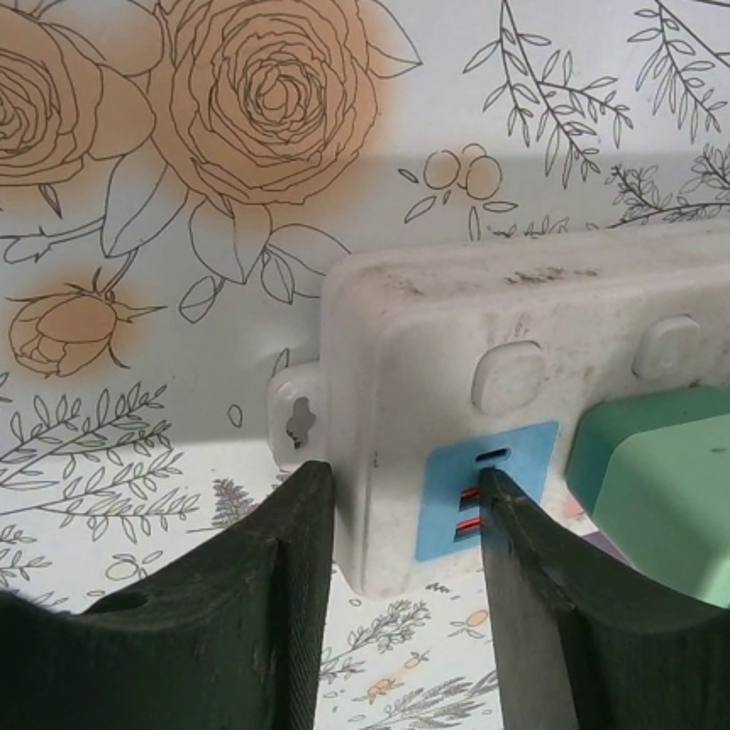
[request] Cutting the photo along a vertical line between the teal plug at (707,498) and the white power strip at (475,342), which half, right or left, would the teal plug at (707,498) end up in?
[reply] right
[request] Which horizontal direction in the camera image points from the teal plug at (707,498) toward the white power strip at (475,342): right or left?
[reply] left
